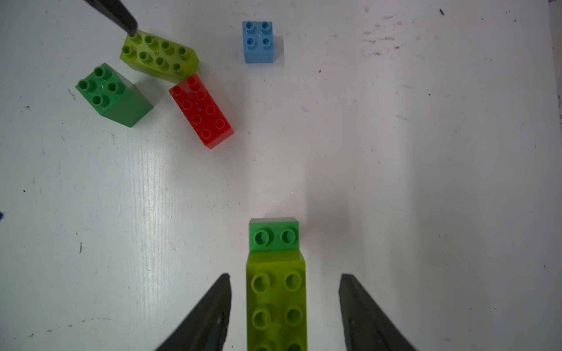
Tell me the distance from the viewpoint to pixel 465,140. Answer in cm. approximately 25.0cm
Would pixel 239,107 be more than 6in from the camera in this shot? yes
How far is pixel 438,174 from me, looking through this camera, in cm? approximately 24.4cm
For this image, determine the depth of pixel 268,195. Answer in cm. approximately 22.0cm
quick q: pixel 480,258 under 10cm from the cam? no
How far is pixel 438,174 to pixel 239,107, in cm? approximately 25.2cm
